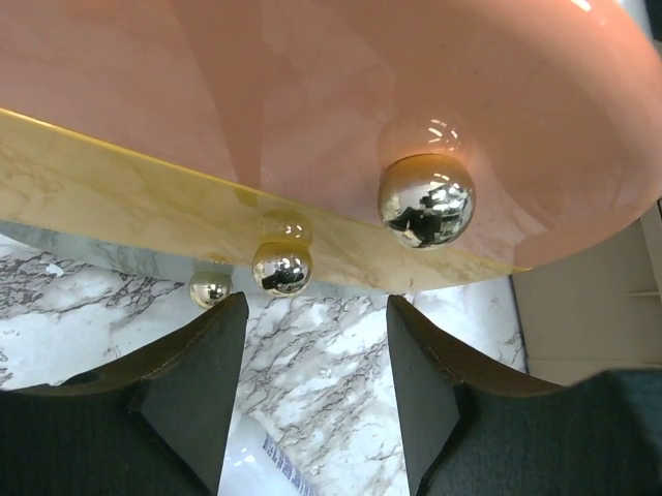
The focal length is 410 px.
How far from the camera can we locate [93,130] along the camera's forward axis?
0.087 meters

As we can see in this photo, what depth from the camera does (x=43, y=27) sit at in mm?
64

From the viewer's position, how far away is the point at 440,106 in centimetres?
7.5

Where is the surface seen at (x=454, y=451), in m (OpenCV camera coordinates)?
(0.020, 0.034, 0.068)

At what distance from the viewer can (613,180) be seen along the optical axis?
9.7cm

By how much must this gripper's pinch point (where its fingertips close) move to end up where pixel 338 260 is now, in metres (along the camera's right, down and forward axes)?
(0.008, -0.016, 0.018)

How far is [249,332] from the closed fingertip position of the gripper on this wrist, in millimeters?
150

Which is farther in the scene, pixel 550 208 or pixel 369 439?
pixel 369 439

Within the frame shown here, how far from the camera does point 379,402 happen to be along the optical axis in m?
0.338

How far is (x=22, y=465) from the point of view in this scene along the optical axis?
46 mm

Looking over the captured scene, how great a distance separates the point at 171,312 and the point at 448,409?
22.3 cm

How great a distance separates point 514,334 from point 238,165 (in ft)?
1.499

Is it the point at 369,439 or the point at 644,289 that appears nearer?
the point at 369,439

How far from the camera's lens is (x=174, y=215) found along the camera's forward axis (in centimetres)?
13.0

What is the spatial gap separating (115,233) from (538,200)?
0.143m

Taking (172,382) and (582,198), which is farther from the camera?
(582,198)

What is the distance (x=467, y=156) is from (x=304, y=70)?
42 millimetres

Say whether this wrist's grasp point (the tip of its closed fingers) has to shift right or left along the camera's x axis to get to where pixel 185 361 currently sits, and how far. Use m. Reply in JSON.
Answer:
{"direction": "left", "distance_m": 0.026}

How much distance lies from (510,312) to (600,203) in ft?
1.316

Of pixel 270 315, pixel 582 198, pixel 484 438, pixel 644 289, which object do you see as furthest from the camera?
pixel 644 289

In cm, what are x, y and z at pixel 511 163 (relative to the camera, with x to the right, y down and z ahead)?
(4.0, -2.0, 9.2)

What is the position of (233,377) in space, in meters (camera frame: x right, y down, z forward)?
(-0.032, 0.039, 0.128)

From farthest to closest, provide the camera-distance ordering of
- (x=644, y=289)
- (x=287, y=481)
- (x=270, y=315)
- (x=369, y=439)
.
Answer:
(x=644, y=289)
(x=369, y=439)
(x=270, y=315)
(x=287, y=481)

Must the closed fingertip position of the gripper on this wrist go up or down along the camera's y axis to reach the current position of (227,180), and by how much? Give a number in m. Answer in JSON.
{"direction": "up", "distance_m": 0.038}

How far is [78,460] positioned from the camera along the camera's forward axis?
56 mm

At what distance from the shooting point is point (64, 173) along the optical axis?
105mm

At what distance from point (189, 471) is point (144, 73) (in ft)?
0.271
